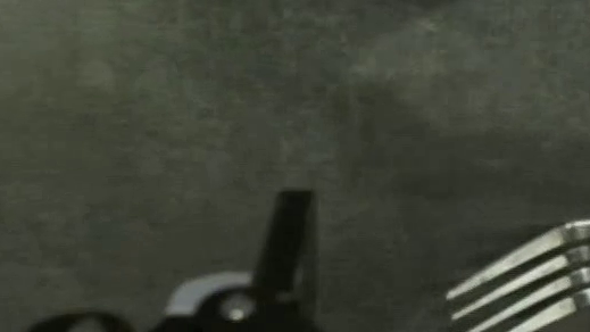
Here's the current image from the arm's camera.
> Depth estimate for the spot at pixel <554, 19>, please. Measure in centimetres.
Approximately 17.7 centimetres.
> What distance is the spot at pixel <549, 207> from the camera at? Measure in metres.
It's roughly 0.198 metres from the lens.
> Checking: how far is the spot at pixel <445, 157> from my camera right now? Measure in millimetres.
Maybe 193 millimetres.
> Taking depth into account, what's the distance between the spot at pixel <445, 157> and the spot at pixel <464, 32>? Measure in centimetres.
The distance is about 3.1 centimetres.
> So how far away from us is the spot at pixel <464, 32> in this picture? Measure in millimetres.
About 179 millimetres.
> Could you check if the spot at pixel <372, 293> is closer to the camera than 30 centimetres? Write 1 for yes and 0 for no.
1
